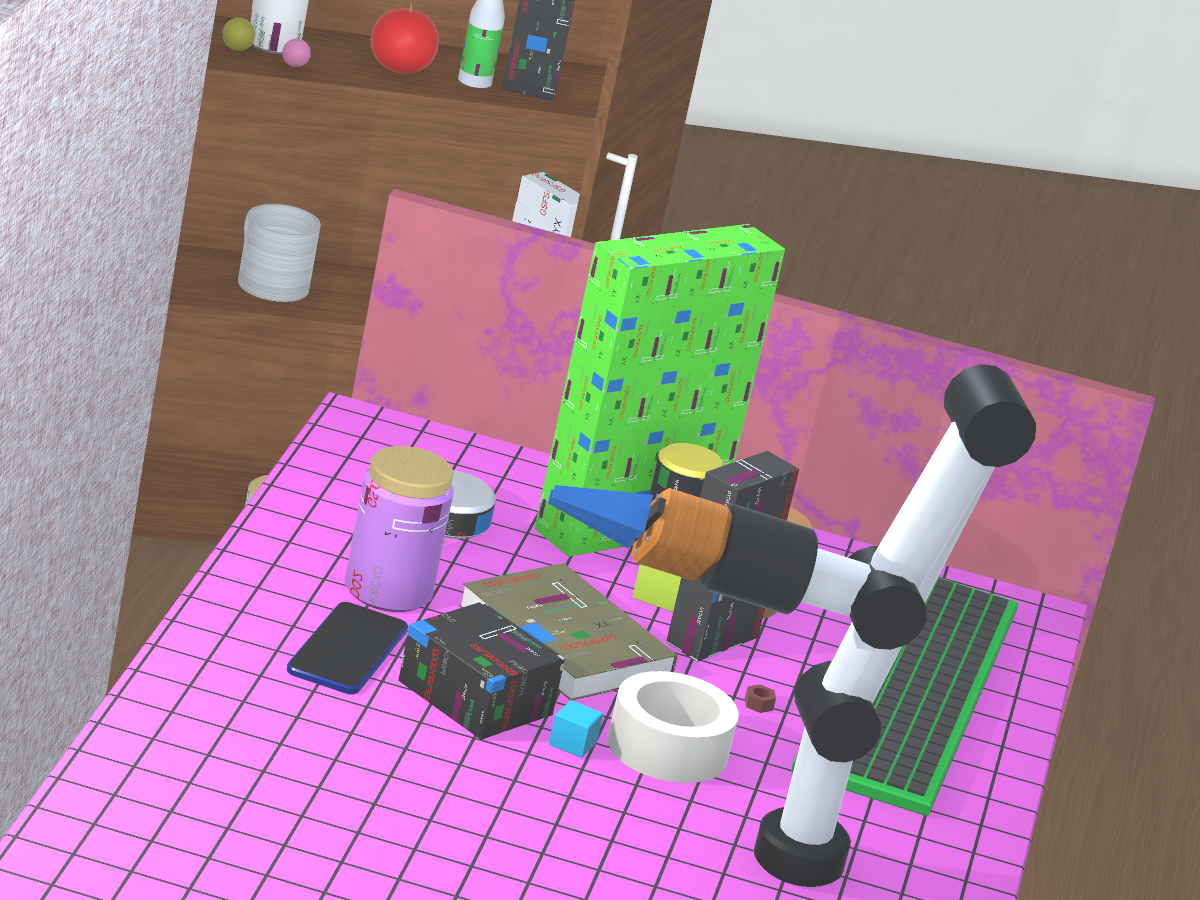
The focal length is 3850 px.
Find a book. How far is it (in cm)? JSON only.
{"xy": [574, 627], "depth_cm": 357.3}
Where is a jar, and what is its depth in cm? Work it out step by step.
Pixel: (400, 529)
Endpoints: (383, 610), (416, 448)
Span in pixels = √((416 - 383)² + (610 - 448)²) = 165 px
Real span ≈ 15.3 cm
Distance = focal length × real span / span in pixels = 3850 × 15.3 / 165 = 357.0 cm
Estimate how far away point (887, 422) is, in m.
4.026
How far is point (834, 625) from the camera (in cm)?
372.8
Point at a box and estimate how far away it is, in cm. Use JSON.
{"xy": [658, 362], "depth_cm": 368.9}
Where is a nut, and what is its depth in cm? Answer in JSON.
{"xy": [760, 698], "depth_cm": 354.5}
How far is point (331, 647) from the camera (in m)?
3.486
